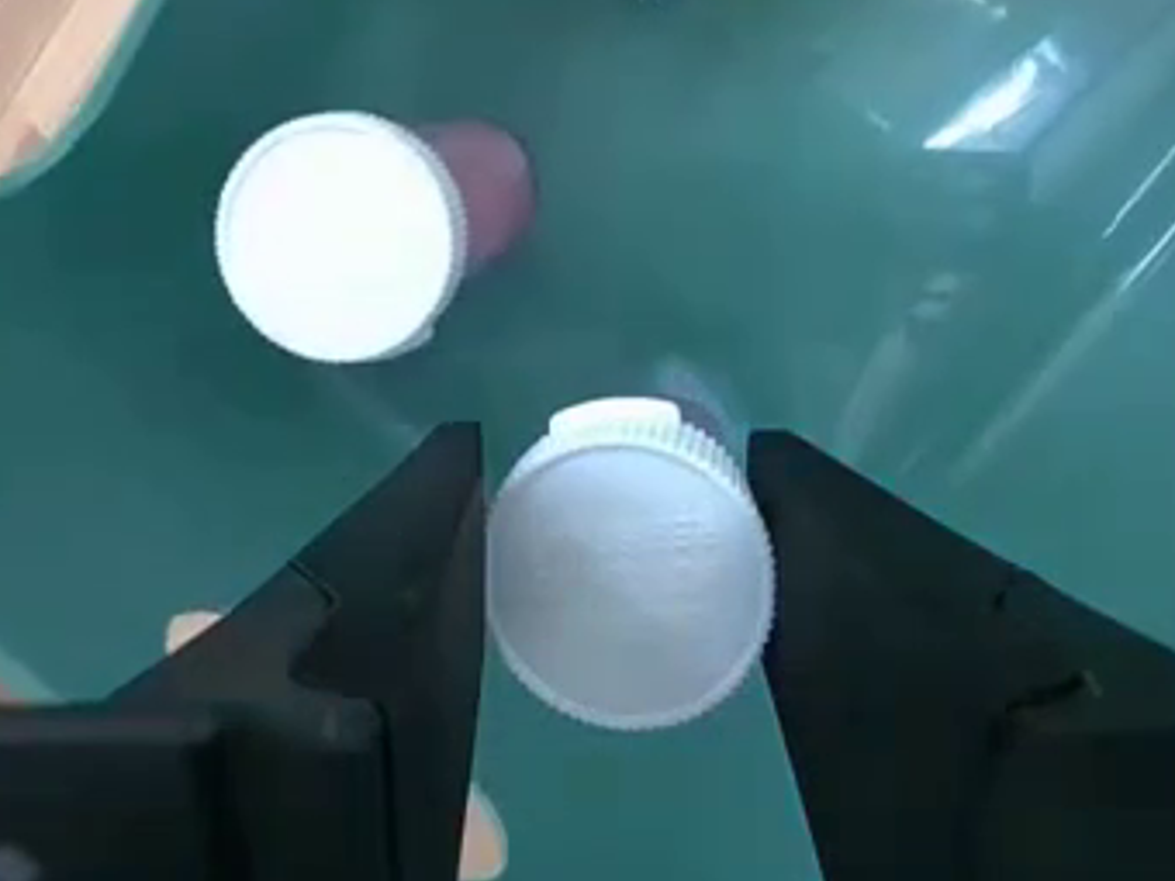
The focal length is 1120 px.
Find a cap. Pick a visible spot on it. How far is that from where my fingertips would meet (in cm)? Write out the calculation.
Where the fingertips would meet: at (621, 477), depth ≈ 11.0 cm
Cap: at (343, 229), depth ≈ 11.0 cm
Ahead = object depth − fingertip depth = 11.0 − 11.0 = 0.0 cm
Right of the fingertips ≈ -2.7 cm
Down from the fingertips ≈ -2.4 cm
Distance = √(ahead² + right² + down²) = √(0.0² + (-2.7)² + (-2.4)²) = 3.6 cm
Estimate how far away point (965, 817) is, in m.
0.064
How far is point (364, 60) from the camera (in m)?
0.176
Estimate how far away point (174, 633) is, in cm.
13.5
